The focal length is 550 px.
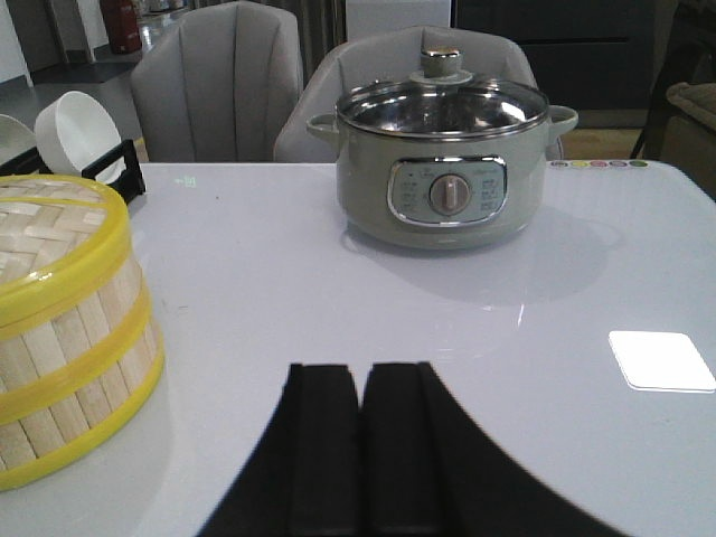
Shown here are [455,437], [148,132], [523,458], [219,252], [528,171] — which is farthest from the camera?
[148,132]

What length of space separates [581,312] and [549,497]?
1.575ft

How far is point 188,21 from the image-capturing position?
1.483m

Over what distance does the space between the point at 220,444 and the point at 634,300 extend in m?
0.399

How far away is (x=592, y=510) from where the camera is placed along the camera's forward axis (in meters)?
0.342

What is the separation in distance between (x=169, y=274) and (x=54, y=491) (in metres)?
0.273

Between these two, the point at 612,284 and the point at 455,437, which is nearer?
the point at 455,437

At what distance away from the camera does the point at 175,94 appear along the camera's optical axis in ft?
4.961

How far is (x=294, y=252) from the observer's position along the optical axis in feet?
2.096

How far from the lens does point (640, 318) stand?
0.506m

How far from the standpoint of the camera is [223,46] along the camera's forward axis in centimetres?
149.7

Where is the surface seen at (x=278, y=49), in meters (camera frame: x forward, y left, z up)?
(1.395, 0.193, 0.518)

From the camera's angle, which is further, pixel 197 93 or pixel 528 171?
pixel 197 93

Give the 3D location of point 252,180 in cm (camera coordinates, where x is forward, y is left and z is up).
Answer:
(82.9, 15.4, 11.3)

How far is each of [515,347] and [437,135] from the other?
211 mm

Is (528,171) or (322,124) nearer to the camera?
(528,171)

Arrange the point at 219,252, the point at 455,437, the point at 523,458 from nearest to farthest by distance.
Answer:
the point at 455,437
the point at 523,458
the point at 219,252

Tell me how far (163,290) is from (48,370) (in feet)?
0.740

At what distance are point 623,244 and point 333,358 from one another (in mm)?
368

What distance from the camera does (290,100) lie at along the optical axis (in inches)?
53.39

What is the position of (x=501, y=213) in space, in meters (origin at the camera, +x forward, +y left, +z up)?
(0.577, -0.154, 0.044)

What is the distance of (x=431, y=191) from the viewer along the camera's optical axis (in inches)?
21.70

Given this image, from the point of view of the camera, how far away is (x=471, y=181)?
547 millimetres
